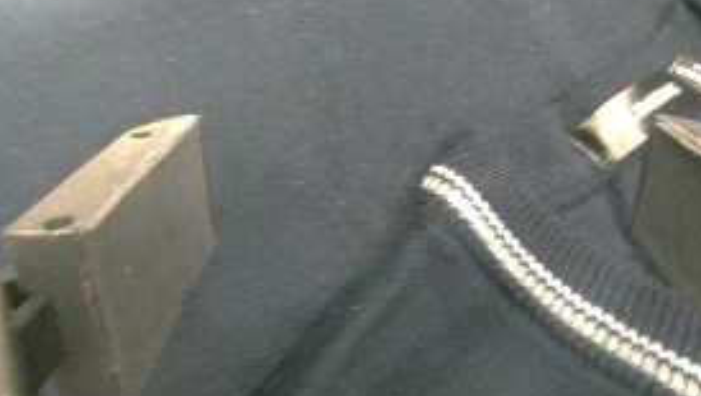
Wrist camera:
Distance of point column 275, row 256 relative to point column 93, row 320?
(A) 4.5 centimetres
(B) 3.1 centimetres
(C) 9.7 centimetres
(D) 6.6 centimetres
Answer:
D
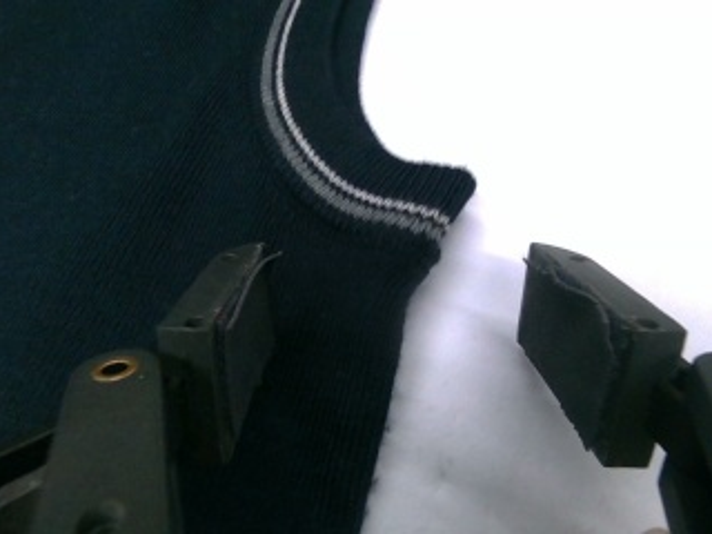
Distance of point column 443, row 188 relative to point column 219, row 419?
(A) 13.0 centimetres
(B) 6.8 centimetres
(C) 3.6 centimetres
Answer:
B
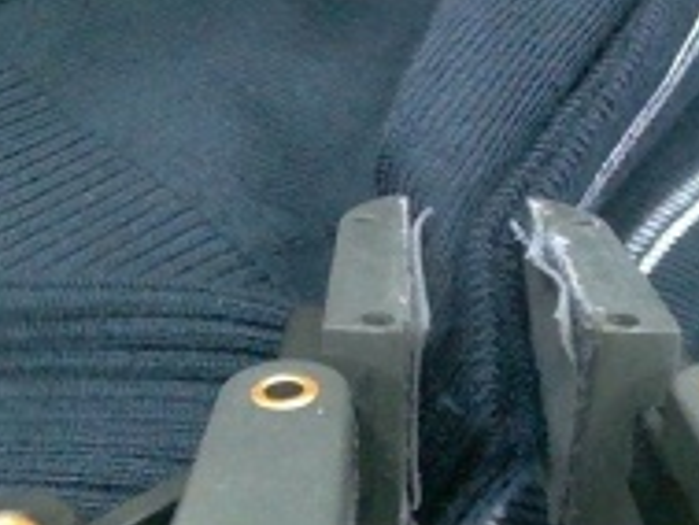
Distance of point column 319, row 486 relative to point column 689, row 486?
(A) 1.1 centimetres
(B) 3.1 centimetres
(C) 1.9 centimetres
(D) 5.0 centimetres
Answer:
B
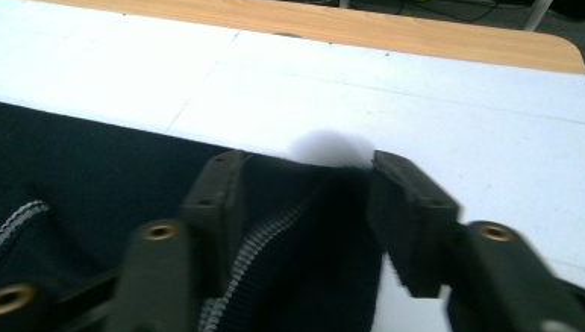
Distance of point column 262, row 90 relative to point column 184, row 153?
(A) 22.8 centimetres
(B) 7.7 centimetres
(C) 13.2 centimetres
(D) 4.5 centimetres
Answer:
B
